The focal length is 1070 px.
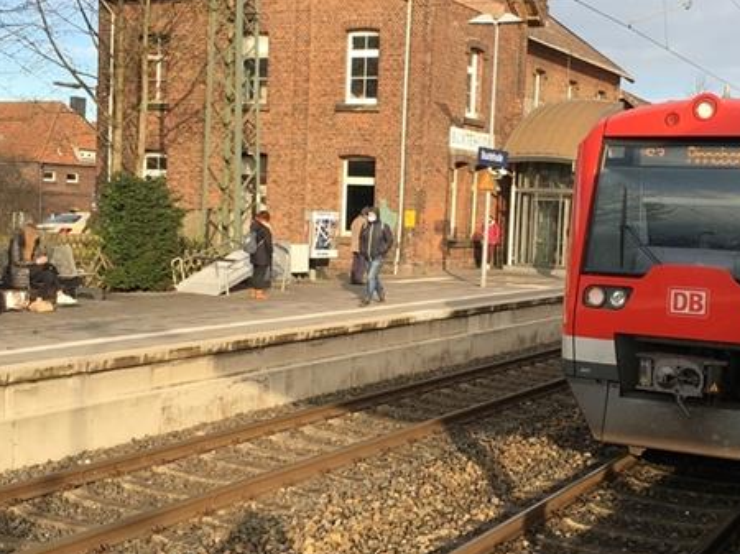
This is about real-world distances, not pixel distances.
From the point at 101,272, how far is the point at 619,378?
12444 mm

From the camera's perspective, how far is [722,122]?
759 centimetres

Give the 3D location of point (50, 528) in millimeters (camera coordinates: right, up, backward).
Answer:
(-2091, -1655, -7219)

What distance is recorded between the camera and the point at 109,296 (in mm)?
17625

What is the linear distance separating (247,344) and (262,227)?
6.01 m

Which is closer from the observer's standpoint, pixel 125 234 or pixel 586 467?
pixel 586 467

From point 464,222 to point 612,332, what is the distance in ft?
70.0

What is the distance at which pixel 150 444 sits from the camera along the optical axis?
1011 cm

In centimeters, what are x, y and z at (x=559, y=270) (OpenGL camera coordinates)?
(546, 19, -3027)

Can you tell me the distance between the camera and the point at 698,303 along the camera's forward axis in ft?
24.3

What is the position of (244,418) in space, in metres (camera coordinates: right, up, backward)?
(-1.33, -1.50, -11.49)

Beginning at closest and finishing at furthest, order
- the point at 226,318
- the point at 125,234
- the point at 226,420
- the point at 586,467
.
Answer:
1. the point at 586,467
2. the point at 226,420
3. the point at 226,318
4. the point at 125,234

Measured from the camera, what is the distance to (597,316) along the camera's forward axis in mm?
7868

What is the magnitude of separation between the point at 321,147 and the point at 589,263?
21.0m

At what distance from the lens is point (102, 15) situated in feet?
103

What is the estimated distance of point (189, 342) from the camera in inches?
430

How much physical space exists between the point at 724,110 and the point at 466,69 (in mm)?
21837

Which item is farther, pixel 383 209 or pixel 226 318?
pixel 383 209

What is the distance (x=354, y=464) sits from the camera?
29.3ft

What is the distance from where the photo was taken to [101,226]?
18.8 meters

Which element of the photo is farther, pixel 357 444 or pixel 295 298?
pixel 295 298

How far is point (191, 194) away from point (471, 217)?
794 cm

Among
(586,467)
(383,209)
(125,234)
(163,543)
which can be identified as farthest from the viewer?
(383,209)
